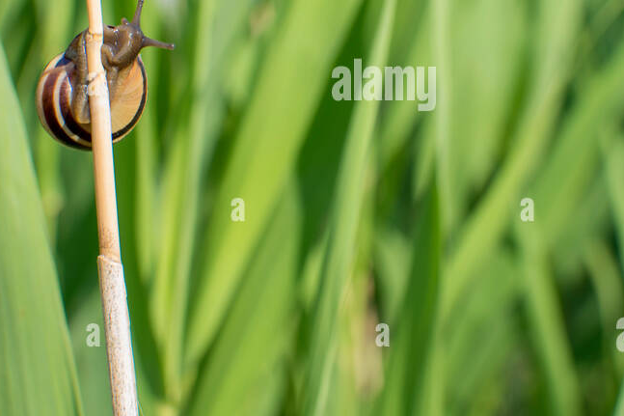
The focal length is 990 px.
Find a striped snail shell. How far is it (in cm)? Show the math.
Location: (74, 84)
Edge pixels: (48, 131), (145, 36)
Size in pixels = √((145 − 48)² + (131 − 36)²) = 136 px
True size ≈ 2.4 cm
Depth = focal length × true size ÷ size in pixels = 990 × 2.4 ÷ 136 = 17.5 cm
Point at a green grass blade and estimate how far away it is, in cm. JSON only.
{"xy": [18, 294], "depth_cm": 18.8}
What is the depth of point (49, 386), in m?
0.19
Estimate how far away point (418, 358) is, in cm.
24.1
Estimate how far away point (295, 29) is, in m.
0.24
